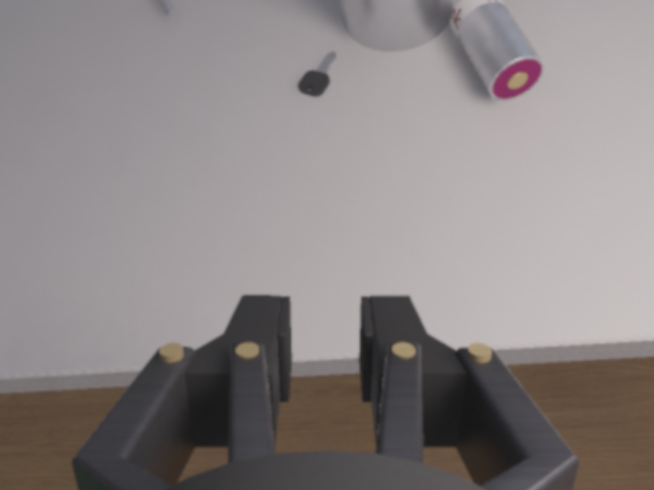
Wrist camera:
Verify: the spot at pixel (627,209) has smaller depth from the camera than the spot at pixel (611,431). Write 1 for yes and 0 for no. 1
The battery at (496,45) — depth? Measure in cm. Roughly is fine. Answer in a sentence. The camera is separated from the battery at (496,45) by 34 cm.
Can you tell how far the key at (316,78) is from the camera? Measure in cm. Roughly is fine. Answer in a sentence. Relative to the camera, the key at (316,78) sits at a depth of 39 cm.
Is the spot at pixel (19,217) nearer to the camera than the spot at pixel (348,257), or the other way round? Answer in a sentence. Depth-wise, of the spot at pixel (348,257) and the spot at pixel (19,217), the nearer is the spot at pixel (348,257).
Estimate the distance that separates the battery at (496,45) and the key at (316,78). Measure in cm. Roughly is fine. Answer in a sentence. The distance of the battery at (496,45) from the key at (316,78) is about 11 cm.
